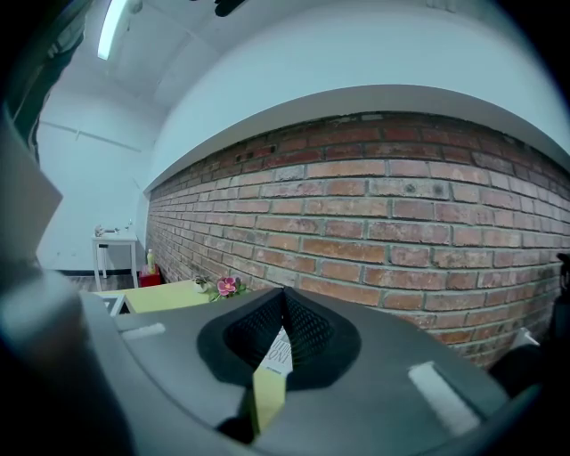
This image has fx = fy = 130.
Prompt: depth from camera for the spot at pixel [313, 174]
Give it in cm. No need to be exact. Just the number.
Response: 40

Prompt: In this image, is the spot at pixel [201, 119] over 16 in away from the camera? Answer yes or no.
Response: Yes.

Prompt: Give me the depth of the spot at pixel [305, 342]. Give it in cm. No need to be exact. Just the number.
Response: 7

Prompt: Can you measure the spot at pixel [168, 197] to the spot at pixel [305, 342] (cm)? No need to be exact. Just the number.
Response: 152

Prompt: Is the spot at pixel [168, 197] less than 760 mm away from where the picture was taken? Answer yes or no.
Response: No.

